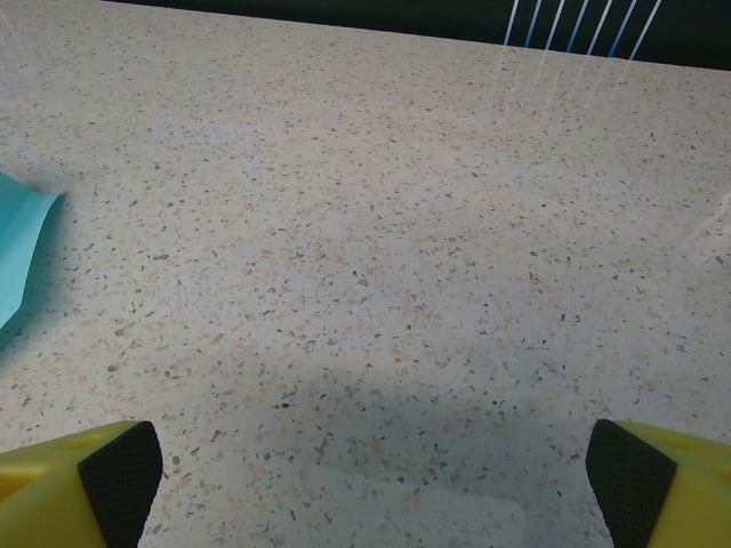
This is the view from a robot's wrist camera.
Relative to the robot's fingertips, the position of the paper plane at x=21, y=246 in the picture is higher.
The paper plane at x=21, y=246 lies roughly 212 mm from the fingertips.
